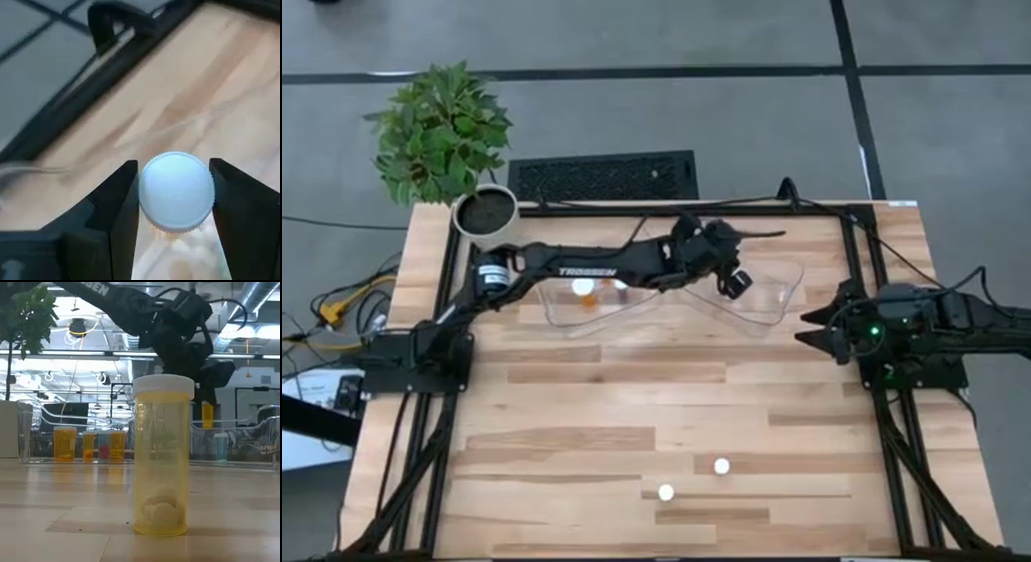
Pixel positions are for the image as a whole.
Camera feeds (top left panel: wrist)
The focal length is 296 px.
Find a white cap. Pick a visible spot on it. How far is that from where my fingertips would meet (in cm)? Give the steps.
Where the fingertips would meet: pixel (173, 173), depth: about 11.0 cm
White cap: pixel (176, 189), depth: about 10.0 cm
Forward = object depth - fingertip depth = 10.0 - 11.0 = -1.0 cm
Right of the fingertips: about 0.0 cm
Down from the fingertips: about 0.4 cm
Distance = sqrt(forward^2 + right^2 + down^2) = sqrt((-1.0)^2 + 0.0^2 + 0.4^2) = 1.1 cm
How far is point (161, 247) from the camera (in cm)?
22.3
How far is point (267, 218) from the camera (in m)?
0.06
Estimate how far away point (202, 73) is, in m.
0.32
